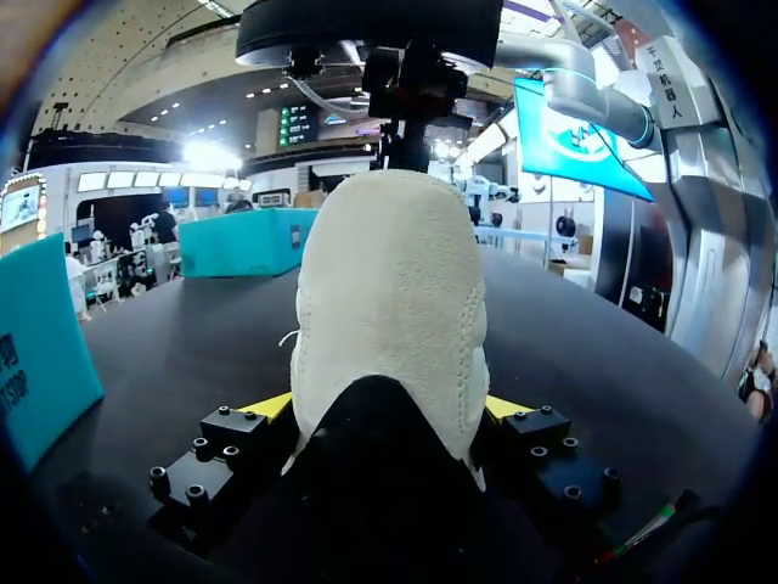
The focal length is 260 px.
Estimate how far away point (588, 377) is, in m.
0.161
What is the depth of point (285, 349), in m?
0.220
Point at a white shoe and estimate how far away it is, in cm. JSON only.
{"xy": [390, 292], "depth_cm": 7.2}
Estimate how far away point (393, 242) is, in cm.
7.3
